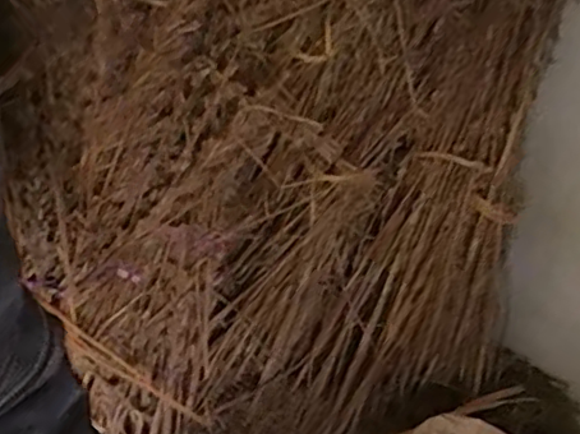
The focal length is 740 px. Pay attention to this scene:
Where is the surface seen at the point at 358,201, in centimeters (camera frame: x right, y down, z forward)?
(13.8, -3.0, 155.5)

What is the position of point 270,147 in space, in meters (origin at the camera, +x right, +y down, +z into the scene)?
(-0.038, -0.123, 1.371)

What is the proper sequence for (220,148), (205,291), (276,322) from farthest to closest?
(276,322) → (205,291) → (220,148)

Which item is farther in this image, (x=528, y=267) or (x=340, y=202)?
(x=528, y=267)

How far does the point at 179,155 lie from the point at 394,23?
0.455 meters

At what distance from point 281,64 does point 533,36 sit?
0.457 meters

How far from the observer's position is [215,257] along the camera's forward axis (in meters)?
1.451

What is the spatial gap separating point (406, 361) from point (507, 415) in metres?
0.237

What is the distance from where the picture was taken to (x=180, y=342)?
1.440 metres

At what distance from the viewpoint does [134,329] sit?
139.8 cm

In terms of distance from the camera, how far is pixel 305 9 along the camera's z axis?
4.690 feet

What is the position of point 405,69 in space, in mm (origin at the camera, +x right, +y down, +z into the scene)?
(209, -266, 1426)

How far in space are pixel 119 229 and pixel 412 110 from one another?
617 mm

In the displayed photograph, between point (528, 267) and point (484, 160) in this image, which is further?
point (528, 267)

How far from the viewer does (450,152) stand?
4.970ft

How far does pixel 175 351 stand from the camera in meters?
1.436

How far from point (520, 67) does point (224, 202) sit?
608mm

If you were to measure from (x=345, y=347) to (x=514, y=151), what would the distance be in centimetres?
53.2

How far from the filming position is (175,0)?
4.247ft

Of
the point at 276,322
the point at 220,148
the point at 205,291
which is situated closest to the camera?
the point at 220,148

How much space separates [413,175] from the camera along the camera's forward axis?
1534mm

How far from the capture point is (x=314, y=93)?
5.070 ft

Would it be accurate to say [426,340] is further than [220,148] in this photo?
Yes
